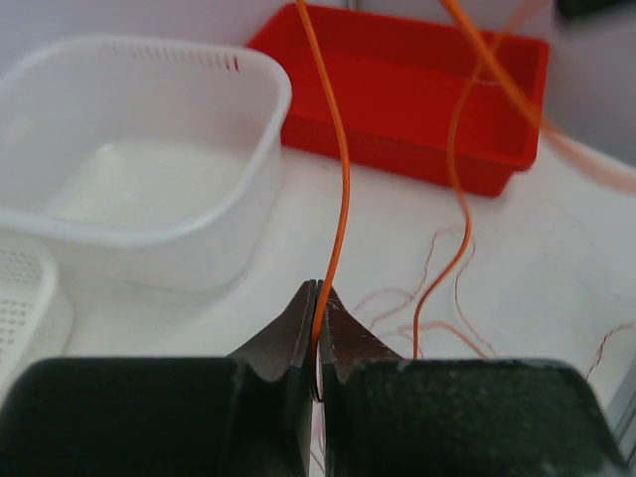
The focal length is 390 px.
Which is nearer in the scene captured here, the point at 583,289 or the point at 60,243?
the point at 60,243

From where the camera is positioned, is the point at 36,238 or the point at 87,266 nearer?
the point at 36,238

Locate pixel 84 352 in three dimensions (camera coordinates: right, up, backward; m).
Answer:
(-0.245, -0.112, -0.402)

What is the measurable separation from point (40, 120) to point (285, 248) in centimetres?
35.1

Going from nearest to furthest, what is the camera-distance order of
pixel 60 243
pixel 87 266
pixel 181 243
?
pixel 181 243
pixel 60 243
pixel 87 266

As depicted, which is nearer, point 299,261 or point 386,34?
point 299,261

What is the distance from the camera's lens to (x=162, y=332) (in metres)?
0.412

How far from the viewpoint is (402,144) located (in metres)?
0.475

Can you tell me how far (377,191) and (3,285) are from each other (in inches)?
18.05

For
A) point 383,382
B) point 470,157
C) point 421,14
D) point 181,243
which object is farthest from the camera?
point 421,14

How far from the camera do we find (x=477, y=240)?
46.6 centimetres

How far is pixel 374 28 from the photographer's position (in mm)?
655

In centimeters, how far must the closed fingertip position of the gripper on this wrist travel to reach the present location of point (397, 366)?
11.6

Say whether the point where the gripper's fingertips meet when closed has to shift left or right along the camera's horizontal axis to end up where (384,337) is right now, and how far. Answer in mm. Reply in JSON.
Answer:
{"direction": "right", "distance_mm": 67}

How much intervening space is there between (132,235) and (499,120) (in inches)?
21.13

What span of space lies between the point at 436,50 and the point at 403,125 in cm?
16.4

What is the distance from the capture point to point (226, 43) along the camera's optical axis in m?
0.649

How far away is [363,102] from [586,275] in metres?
0.399

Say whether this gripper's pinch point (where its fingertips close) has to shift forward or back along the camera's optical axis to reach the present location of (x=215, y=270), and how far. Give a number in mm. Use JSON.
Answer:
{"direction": "forward", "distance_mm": 247}

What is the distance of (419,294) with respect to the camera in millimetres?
427

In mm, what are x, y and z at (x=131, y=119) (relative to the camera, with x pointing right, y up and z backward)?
(-272, 180, -557)

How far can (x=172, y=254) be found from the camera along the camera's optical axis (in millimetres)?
336

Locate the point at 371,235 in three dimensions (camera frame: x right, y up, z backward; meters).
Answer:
(0.062, 0.012, -0.476)

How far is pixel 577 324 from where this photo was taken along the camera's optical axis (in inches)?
15.83

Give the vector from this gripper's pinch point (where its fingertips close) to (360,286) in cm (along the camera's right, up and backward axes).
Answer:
(4.6, -3.0, -28.6)

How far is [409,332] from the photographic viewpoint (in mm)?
403

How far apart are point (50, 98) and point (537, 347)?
640 millimetres
